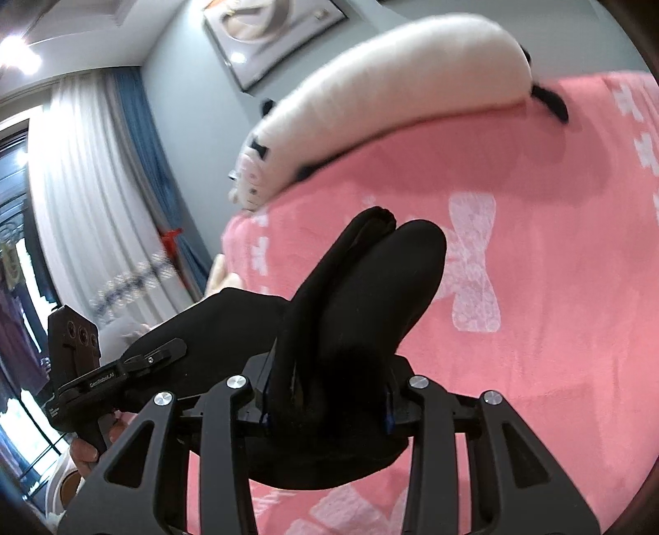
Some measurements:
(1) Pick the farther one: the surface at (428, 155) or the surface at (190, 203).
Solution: The surface at (190, 203).
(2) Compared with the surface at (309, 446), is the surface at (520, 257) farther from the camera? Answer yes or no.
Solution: Yes.
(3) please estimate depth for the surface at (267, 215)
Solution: 72.9 centimetres.
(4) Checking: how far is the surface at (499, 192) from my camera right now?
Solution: 39.6 centimetres.
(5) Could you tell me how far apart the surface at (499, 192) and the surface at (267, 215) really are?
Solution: 61.6 centimetres.
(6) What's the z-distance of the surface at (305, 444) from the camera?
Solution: 7.6 centimetres.
